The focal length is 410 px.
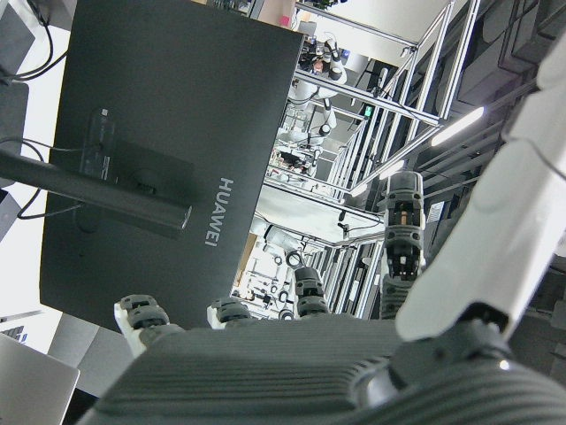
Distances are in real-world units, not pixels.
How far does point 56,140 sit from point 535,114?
66.5 centimetres

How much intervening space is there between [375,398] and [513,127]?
0.06m

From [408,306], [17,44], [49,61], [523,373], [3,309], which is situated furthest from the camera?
[3,309]

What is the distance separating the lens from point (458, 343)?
0.07 meters

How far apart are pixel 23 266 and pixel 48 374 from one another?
23.5 centimetres

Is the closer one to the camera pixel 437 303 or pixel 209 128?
pixel 437 303

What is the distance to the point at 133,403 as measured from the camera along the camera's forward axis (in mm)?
81

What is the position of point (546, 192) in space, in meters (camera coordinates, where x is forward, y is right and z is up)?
(0.075, 0.048, 0.004)

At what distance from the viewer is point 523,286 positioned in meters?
0.07

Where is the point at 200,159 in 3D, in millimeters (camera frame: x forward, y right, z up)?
(587, -120, 80)

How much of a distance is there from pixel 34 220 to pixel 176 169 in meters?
0.37

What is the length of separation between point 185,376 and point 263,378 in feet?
0.05

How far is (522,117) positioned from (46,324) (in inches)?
44.84

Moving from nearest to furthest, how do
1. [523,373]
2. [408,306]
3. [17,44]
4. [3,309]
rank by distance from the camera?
1. [523,373]
2. [408,306]
3. [17,44]
4. [3,309]

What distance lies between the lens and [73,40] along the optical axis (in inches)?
22.46

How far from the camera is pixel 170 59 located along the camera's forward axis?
558 mm

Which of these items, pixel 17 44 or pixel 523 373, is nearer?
pixel 523 373

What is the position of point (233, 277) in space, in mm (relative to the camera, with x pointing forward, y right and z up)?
(635, -79, -96)

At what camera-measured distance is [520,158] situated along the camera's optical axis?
0.256 ft

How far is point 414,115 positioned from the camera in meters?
2.23

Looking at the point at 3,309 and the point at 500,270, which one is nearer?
the point at 500,270

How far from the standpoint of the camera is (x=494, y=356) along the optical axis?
0.07m

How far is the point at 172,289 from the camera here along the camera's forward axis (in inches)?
25.63
